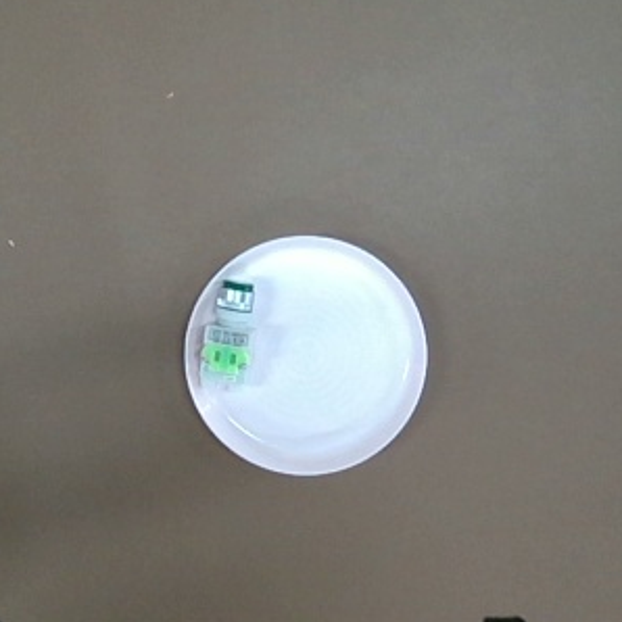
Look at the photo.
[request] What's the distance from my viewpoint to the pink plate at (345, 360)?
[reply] 63 cm.
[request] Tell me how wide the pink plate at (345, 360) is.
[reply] 19 cm.
